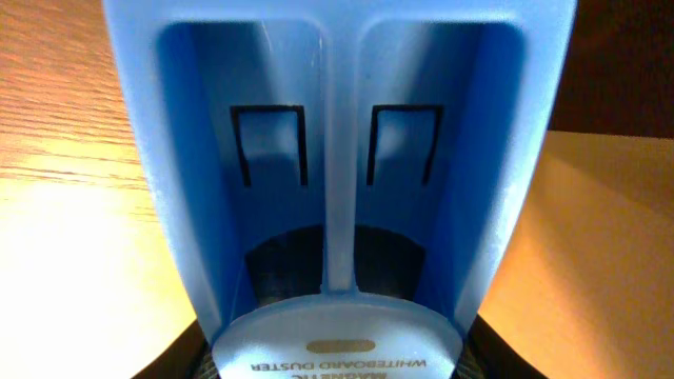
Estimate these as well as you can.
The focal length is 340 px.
Query: Compute the norm of the vector from the spot at pixel x=72, y=219 to the spot at pixel x=583, y=93.
[a] 22.2 cm
[b] 14.4 cm
Result: a
Query: What's farther from the viewpoint: the spot at pixel x=479, y=267 or the spot at pixel x=101, y=17?
[a] the spot at pixel x=479, y=267
[b] the spot at pixel x=101, y=17
Result: b
Query: Given the spot at pixel x=72, y=219 and the spot at pixel x=117, y=98, return the one closer to the camera.
[a] the spot at pixel x=117, y=98
[b] the spot at pixel x=72, y=219
Result: a
